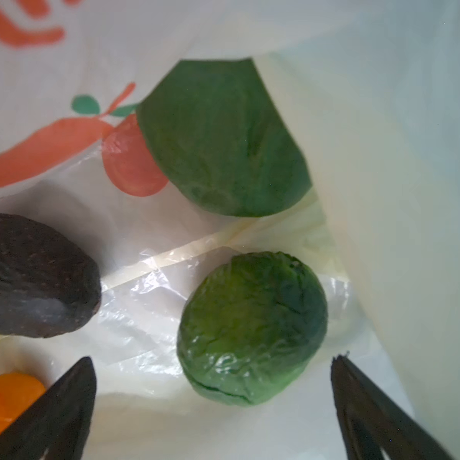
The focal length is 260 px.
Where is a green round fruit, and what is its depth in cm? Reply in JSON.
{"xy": [253, 320], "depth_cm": 11.0}
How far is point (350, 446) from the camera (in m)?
0.082
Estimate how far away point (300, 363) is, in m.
0.112
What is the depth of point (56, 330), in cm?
12.7
